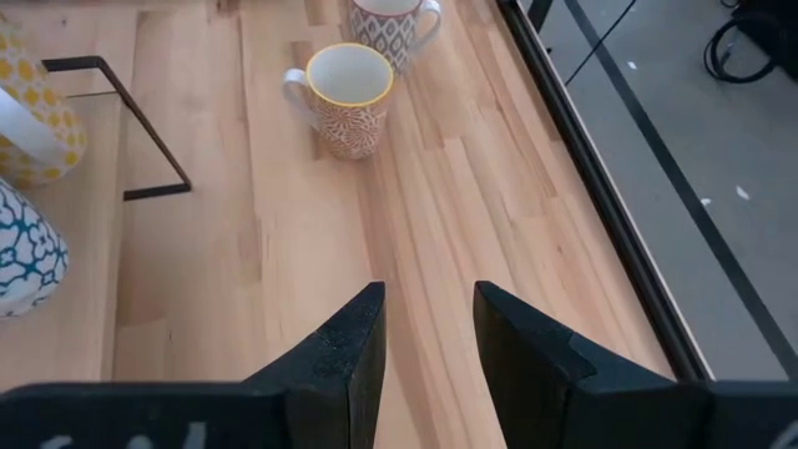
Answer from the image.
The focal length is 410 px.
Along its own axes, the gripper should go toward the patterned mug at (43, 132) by twenty centimetres to the left and three centimetres up.
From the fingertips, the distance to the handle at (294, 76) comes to thirty-six centimetres.
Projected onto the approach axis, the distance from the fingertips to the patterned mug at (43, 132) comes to thirteen centimetres.
